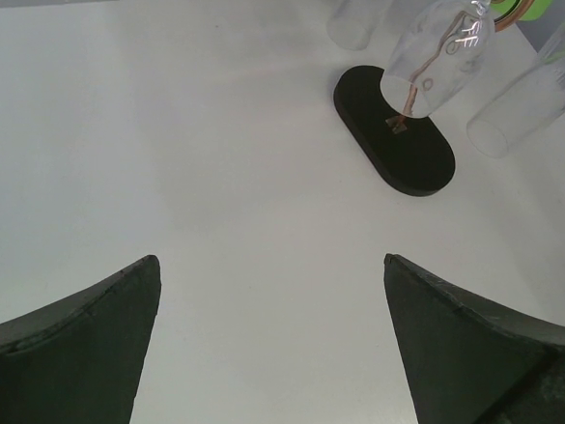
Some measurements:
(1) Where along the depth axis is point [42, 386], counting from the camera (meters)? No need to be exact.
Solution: Around 0.07 meters
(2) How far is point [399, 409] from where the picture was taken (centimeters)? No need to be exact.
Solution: Around 40 centimeters
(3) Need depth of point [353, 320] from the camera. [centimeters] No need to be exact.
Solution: Around 43 centimeters
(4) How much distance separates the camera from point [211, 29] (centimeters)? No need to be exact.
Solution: Around 56 centimeters
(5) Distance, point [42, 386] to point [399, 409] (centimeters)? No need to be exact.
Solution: Around 41 centimeters
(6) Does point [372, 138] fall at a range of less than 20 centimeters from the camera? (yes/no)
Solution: No
